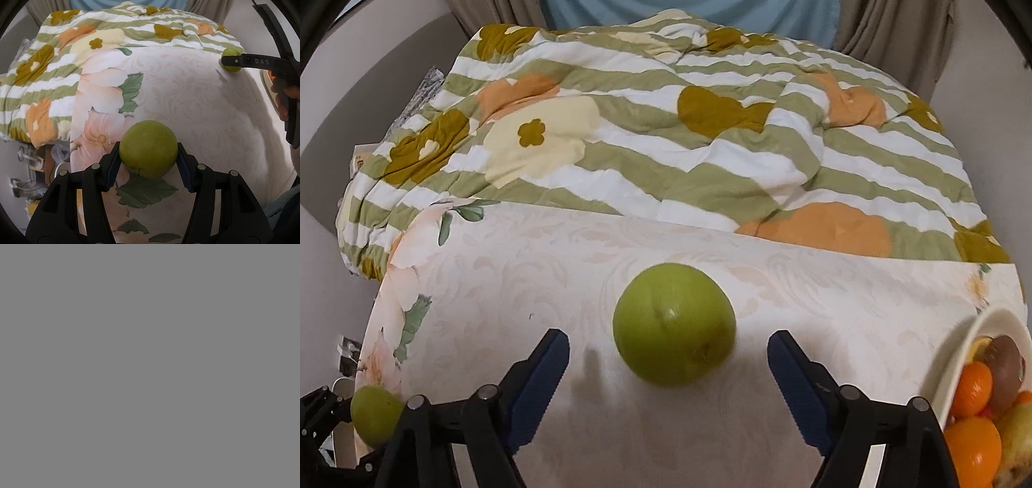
> How far off is the green fruit near (x=148, y=148) from whoever took this picture?
[A] 4.2 cm
[B] 16.9 cm
[C] 8.4 cm
[D] 2.1 cm
[C]
> What's the camera-distance offset of the spot at (x=151, y=29) beyond the spot at (x=146, y=76)?
[A] 30.4 cm
[B] 116.3 cm
[C] 15.6 cm
[D] 59.5 cm
[A]
> Figure out whether the spot at (x=171, y=41) or the spot at (x=143, y=209) is nearer the camera.
[A] the spot at (x=171, y=41)
[B] the spot at (x=143, y=209)
[B]
> What's the as-the-crow-flies distance from the spot at (x=171, y=41) to the spot at (x=155, y=27)?
[A] 57.3 cm
[B] 13.2 cm
[C] 27.5 cm
[D] 6.3 cm
[B]
> How far away from the viewer does the spot at (x=154, y=31) sit?
[A] 94.9 cm
[B] 47.5 cm
[B]
> I'd like the distance from the camera to the spot at (x=78, y=28).
[A] 9.0 cm
[B] 42.3 cm
[C] 4.1 cm
[D] 19.5 cm
[B]
> What's the range from the camera to the spot at (x=155, y=27)?
[A] 75.2 cm
[B] 120.0 cm
[C] 47.1 cm
[C]
